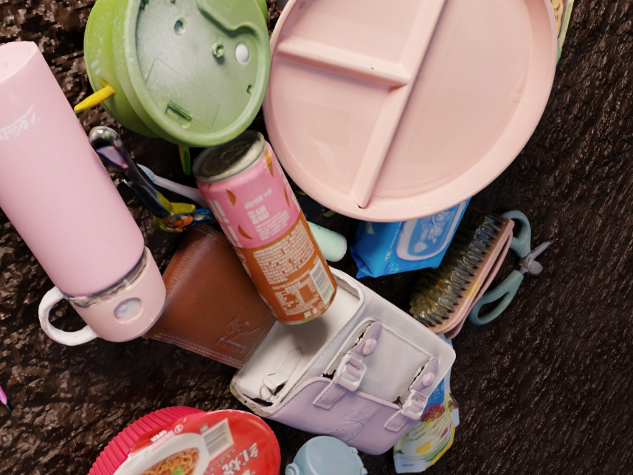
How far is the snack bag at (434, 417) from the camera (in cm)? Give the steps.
Opposite edges: (449, 370), (396, 472)
Physical size across the view ≈ 13.3 cm
Size in the image = sqrt((449 - 396)^2 + (472 - 370)^2) = 115 px
Focal length ≈ 680 px
Distance from the camera = focal length * physical size / size in the image = 680 * 13.3 / 115 = 78.6 cm
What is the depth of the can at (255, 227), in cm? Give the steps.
Opposite edges: (223, 143), (311, 320)
Physical size across the view ≈ 14.4 cm
Size in the image = sqrt((311 - 223)^2 + (320 - 143)^2) = 198 px
Distance from the camera = focal length * physical size / size in the image = 680 * 14.4 / 198 = 49.5 cm
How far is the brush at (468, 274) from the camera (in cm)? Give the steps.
Opposite edges: (498, 215), (426, 327)
Physical size across the view ≈ 14.3 cm
Size in the image = sqrt((498 - 426)^2 + (327 - 215)^2) = 133 px
Distance from the camera = focal length * physical size / size in the image = 680 * 14.3 / 133 = 73.1 cm
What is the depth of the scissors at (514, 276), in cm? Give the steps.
Opposite edges: (520, 211), (482, 325)
Physical size across the view ≈ 14.9 cm
Size in the image = sqrt((520 - 482)^2 + (325 - 211)^2) = 120 px
Distance from the camera = focal length * physical size / size in the image = 680 * 14.9 / 120 = 84.4 cm
